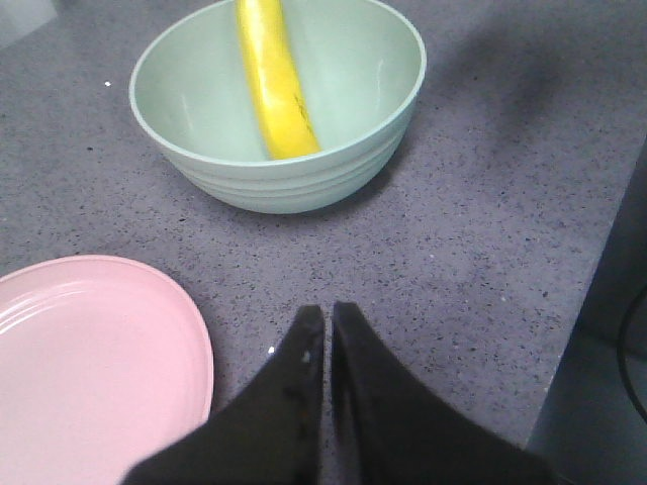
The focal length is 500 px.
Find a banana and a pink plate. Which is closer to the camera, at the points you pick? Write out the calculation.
Banana: pixel (270, 71), depth ≈ 36.7 cm
Pink plate: pixel (106, 358), depth ≈ 29.9 cm
Comparison: 29.9 < 36.7
Answer: pink plate
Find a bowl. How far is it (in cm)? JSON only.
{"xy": [360, 56], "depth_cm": 39.1}
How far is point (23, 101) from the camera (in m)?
0.472
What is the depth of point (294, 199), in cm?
30.3
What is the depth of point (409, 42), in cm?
33.5
